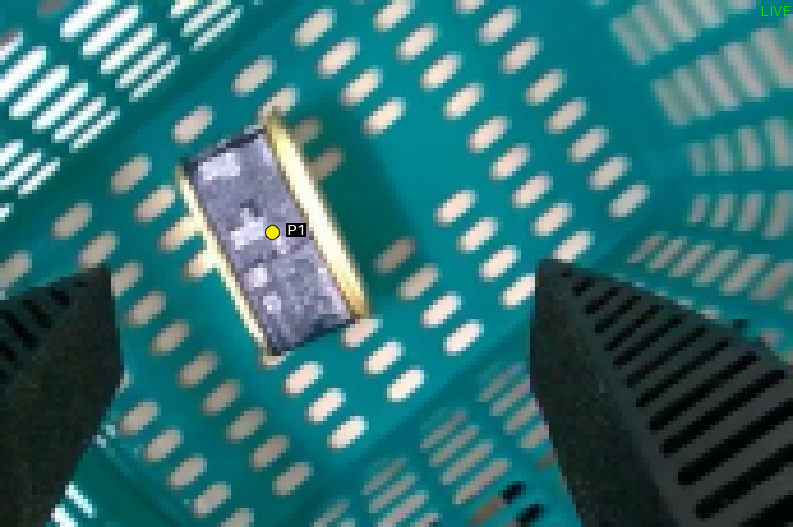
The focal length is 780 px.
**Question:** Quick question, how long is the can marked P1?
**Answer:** 9.2 centimetres.

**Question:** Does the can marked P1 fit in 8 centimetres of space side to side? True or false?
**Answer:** True.

